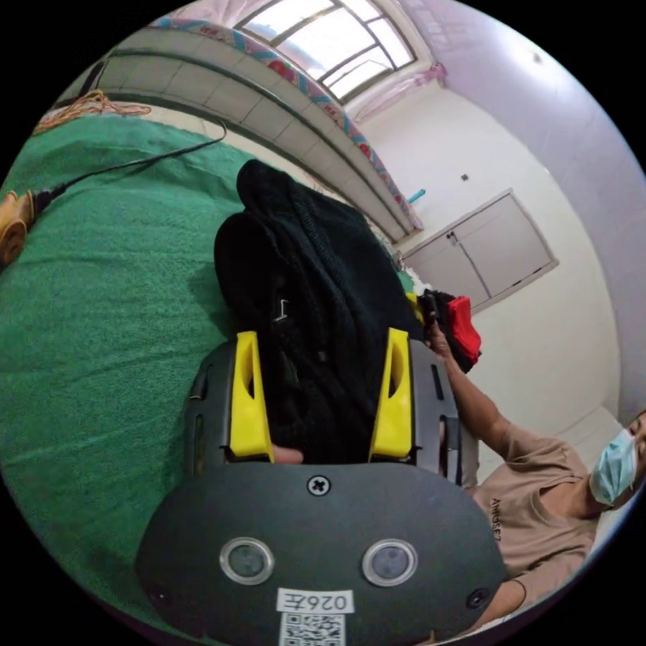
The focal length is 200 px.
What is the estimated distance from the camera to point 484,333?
2.018 metres

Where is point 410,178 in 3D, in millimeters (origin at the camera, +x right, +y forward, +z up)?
(1285, 2375, 2156)

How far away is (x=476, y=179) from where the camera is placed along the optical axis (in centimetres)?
184.7

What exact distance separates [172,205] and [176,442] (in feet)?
0.794

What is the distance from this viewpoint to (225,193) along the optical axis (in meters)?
0.257

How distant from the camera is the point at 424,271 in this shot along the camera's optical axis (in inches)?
96.44

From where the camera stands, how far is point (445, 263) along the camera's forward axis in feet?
7.466

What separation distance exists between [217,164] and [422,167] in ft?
10.825

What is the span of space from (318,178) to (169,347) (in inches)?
60.21

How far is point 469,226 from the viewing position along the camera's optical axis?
6.656ft

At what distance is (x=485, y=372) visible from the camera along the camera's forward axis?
2.002 metres

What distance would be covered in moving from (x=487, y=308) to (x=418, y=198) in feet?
5.825

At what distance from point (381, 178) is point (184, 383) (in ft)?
6.224

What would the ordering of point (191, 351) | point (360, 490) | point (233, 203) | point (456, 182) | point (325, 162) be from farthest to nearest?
point (456, 182)
point (325, 162)
point (233, 203)
point (191, 351)
point (360, 490)

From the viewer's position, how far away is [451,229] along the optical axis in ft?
7.124

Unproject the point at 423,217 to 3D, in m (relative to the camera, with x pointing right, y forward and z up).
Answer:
(1.384, 2.375, 1.475)

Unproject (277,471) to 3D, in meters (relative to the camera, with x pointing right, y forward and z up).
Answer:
(-0.013, 0.047, -0.042)

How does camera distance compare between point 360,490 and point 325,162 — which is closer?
point 360,490

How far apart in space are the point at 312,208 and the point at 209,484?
12.65 inches

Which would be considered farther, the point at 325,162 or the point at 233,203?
the point at 325,162

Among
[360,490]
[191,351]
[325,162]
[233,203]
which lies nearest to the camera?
[360,490]

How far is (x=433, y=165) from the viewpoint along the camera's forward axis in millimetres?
2150

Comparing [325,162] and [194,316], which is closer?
[194,316]
